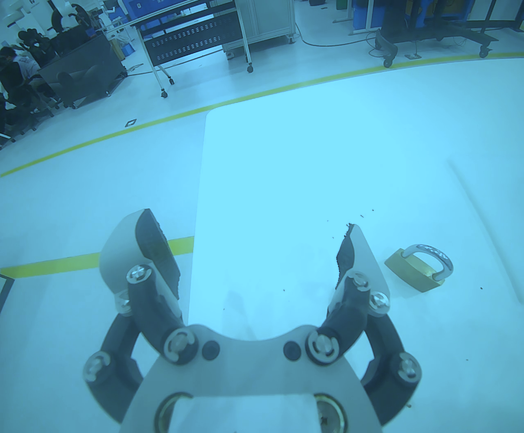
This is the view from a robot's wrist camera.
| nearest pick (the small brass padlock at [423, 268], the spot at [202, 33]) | The small brass padlock at [423, 268] |
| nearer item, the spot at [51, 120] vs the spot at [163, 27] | The spot at [163, 27] |
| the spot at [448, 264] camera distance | 0.148 meters |
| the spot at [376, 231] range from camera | 0.232 meters |
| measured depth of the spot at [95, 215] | 1.390 meters |
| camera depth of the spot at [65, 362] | 0.867 meters |
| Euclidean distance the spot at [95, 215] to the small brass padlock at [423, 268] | 1.802 meters |
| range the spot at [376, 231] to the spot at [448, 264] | 0.087 meters |
